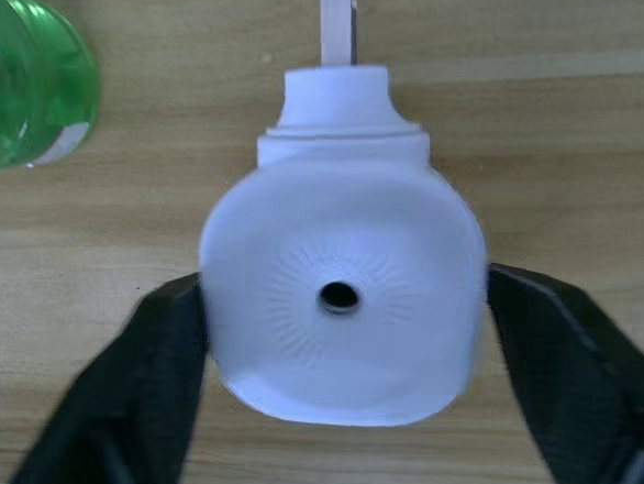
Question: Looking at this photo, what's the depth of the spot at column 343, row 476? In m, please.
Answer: ~0.154 m.

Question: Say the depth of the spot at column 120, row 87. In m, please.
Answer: ~0.127 m.

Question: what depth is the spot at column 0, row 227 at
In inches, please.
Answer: ~5.6 in.

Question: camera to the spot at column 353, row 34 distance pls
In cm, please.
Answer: ~9.3 cm.

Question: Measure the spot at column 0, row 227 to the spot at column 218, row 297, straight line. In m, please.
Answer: ~0.103 m.

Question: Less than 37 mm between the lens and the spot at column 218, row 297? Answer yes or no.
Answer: No.

